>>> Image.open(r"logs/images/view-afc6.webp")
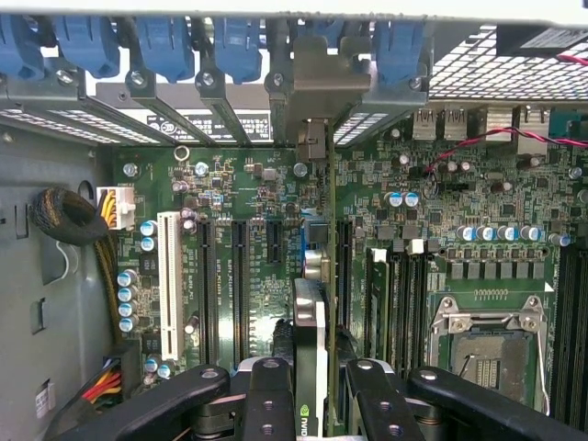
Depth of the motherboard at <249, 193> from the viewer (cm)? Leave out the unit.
21.6

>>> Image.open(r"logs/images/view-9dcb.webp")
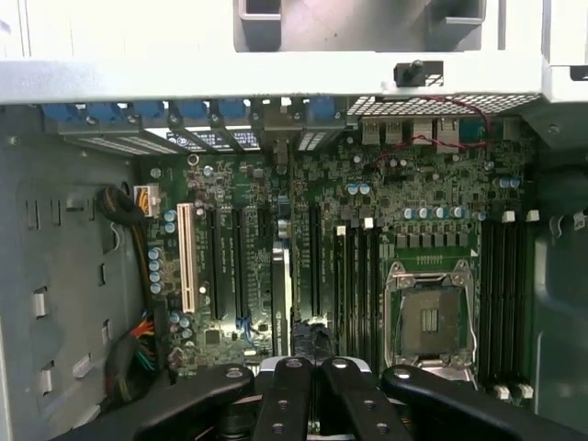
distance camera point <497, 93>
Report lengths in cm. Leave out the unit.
14.4

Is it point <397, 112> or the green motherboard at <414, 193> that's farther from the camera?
green motherboard at <414, 193>

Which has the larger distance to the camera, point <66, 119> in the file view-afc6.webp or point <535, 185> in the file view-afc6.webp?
point <535, 185> in the file view-afc6.webp

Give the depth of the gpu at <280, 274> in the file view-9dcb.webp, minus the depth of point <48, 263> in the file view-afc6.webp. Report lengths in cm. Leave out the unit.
6.3

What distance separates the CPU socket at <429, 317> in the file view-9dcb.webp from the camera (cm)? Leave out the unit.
30.3

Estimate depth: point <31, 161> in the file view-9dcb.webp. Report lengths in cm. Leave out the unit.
16.9

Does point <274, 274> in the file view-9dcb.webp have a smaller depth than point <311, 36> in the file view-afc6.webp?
No.

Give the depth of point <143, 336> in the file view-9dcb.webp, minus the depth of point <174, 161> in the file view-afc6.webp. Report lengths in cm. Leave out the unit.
5.0

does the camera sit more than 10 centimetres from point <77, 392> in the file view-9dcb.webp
Yes.

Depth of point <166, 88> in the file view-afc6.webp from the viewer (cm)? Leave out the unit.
10.6

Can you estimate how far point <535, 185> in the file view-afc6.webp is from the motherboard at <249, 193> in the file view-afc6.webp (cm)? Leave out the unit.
17.7

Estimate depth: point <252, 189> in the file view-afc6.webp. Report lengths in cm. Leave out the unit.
21.6

